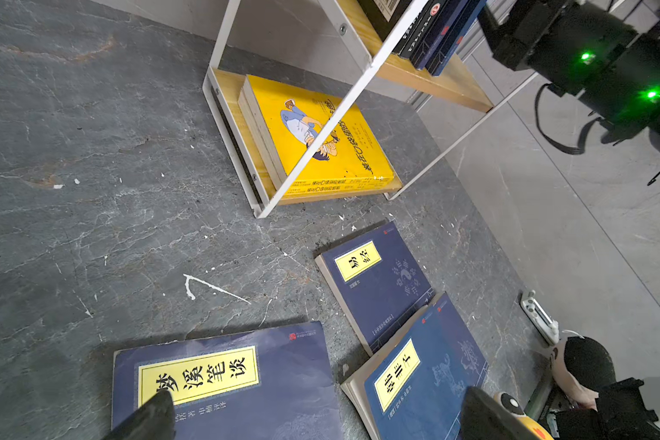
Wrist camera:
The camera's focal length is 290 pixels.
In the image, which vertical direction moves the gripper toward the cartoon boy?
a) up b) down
a) up

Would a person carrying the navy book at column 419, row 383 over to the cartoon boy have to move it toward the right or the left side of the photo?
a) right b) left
b) left

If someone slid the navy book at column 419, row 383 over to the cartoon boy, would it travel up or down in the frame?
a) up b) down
a) up

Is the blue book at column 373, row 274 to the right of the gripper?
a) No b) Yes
b) Yes

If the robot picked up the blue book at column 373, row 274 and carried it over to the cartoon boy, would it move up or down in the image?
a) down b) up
b) up

